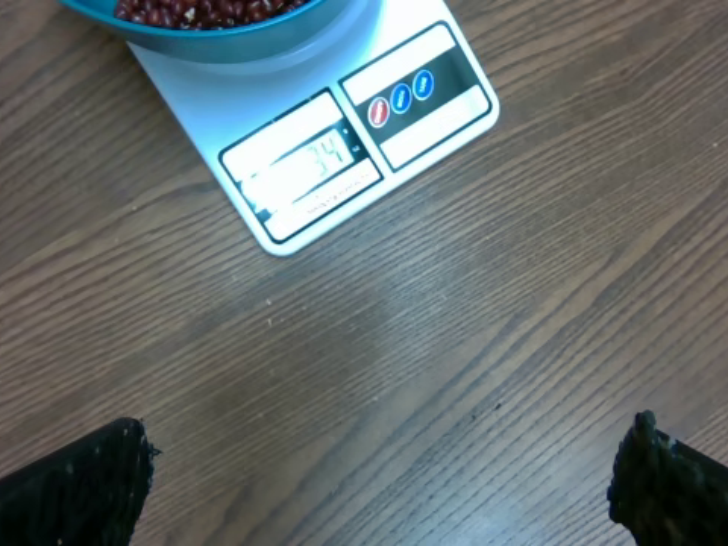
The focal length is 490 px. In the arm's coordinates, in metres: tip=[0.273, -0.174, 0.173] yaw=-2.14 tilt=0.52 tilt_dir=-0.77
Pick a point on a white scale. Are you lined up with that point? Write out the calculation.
White scale: at (317, 123)
Spot straight below the gripper: (352, 349)
Offset right in the image ≈ -0.021 m
Offset up in the image ≈ 0.120 m
Image right, in the arm's axes = (cos(yaw), sin(yaw)) = (cos(-2.14), sin(-2.14)) = (-0.539, -0.842)
Image up, in the arm's axes = (-sin(yaw), cos(yaw)) = (0.842, -0.539)
Move = offset right × image right + offset up × image up = -0.021 × (-0.539, -0.842) + 0.120 × (0.842, -0.539) = (0.112, -0.047) m
Goal = tip + move = (0.273, -0.174) + (0.112, -0.047) = (0.385, -0.221) m
Distance to move = √(0.112² + (-0.047)²) = 0.121 m
Lined up (within 0.02 m)? 0.121 ≥ 0.02, so no
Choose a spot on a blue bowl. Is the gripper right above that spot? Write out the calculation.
Blue bowl: at (254, 43)
Spot straight below the gripper: (352, 349)
Offset right in the image ≈ -0.045 m
Offset up in the image ≈ 0.134 m
Image right, in the arm's axes = (cos(yaw), sin(yaw)) = (cos(-2.14), sin(-2.14)) = (-0.539, -0.842)
Image up, in the arm's axes = (-sin(yaw), cos(yaw)) = (0.842, -0.539)
Move = offset right × image right + offset up × image up = -0.045 × (-0.539, -0.842) + 0.134 × (0.842, -0.539) = (0.137, -0.034) m
Goal = tip + move = (0.273, -0.174) + (0.137, -0.034) = (0.410, -0.208) m
Distance to move = √(0.137² + (-0.034)²) = 0.141 m
Lined up (within 0.02 m)? 0.141 ≥ 0.02, so no
